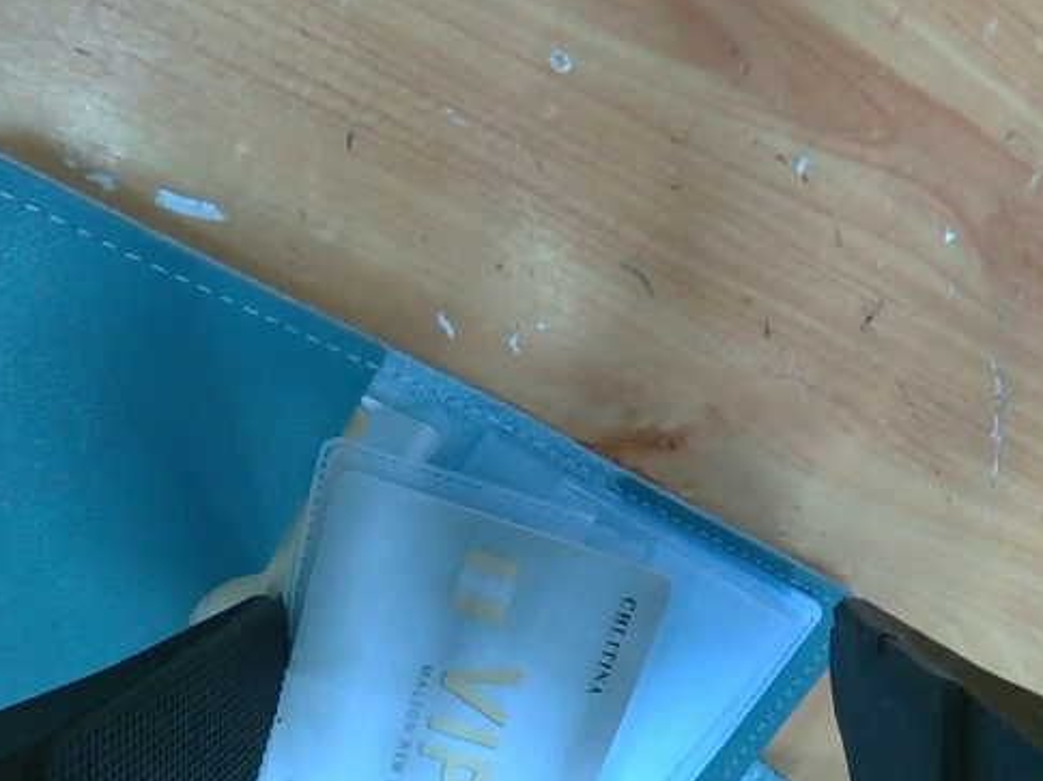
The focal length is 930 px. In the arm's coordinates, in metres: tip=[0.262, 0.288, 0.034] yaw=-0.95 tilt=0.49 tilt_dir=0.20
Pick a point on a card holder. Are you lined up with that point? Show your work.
Card holder: pixel (97, 396)
Where the gripper would land: (556, 622)
Offset right in the image ≈ -0.062 m
Offset up in the image ≈ 0.041 m
Image right, in the arm's axes = (cos(yaw), sin(yaw)) = (cos(-0.95), sin(-0.95)) = (0.582, -0.813)
Image up, in the arm's axes = (-sin(yaw), cos(yaw)) = (0.813, 0.582)
Move = offset right * image right + offset up * image up = -0.062 * (0.582, -0.813) + 0.041 * (0.813, 0.582) = (-0.003, 0.074) m
New position = tip + move = (0.262, 0.288) + (-0.003, 0.074) = (0.259, 0.362) m
Length of the move = sqrt((-0.003)^2 + 0.074^2) = 0.074 m
Lined up (within 0.02 m)? 0.074 >= 0.02, so no
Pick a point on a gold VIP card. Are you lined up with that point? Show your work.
Gold VIP card: pixel (478, 629)
Where the gripper would land: (556, 622)
Offset right in the image ≈ -0.012 m
Offset up in the image ≈ 0.002 m
Image right, in the arm's axes = (cos(yaw), sin(yaw)) = (cos(-0.95), sin(-0.95)) = (0.582, -0.813)
Image up, in the arm's axes = (-sin(yaw), cos(yaw)) = (0.813, 0.582)
Move = offset right * image right + offset up * image up = -0.012 * (0.582, -0.813) + 0.002 * (0.813, 0.582) = (-0.005, 0.011) m
New position = tip + move = (0.262, 0.288) + (-0.005, 0.011) = (0.257, 0.299) m
Length of the move = sqrt((-0.005)^2 + 0.011^2) = 0.012 m
Lined up (within 0.02 m)? 0.012 < 0.02, so yes
